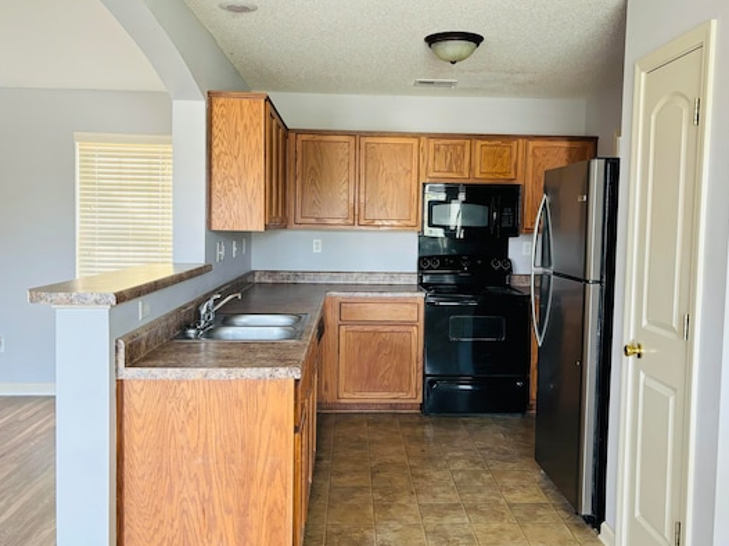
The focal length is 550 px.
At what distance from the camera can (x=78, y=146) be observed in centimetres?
437

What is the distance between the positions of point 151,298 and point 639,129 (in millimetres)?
2059

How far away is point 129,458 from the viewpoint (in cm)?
192

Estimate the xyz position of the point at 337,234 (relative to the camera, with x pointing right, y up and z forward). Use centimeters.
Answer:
(-22, 32, 459)

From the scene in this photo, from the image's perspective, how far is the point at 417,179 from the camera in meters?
4.26

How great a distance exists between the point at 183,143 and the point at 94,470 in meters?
1.78

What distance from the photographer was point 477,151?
13.9 ft

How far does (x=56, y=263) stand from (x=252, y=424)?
3.27 meters

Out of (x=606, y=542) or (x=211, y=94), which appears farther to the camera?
(x=211, y=94)

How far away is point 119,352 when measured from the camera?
1.87 meters

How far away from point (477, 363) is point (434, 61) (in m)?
2.14

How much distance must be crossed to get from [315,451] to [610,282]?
6.17 ft

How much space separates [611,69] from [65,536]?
3.83 meters

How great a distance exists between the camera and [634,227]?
223 cm

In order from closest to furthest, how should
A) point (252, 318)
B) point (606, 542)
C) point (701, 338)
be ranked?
point (701, 338) → point (606, 542) → point (252, 318)

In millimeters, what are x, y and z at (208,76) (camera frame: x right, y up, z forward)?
(-864, 1091, 3050)

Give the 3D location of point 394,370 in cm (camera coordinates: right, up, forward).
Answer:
(22, -72, 411)

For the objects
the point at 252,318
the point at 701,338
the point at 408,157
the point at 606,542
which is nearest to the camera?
the point at 701,338

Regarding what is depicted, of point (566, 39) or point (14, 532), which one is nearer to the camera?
point (14, 532)

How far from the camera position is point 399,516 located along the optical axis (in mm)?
2715

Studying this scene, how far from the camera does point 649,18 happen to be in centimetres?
214

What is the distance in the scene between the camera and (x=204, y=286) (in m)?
3.08

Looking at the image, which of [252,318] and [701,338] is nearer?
[701,338]
